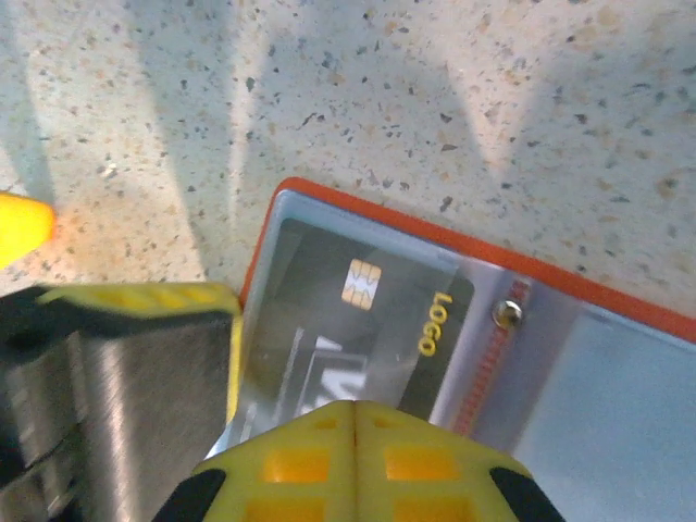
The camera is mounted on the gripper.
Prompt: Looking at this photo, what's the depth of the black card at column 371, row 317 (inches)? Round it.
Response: about 5 inches

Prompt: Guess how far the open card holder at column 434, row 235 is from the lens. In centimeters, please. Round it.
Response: about 11 centimeters

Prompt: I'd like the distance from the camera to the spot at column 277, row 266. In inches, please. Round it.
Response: about 5 inches

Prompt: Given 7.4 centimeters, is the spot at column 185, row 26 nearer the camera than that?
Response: no

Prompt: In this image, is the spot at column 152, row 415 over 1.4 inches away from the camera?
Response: yes

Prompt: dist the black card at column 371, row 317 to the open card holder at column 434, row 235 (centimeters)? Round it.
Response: about 3 centimeters

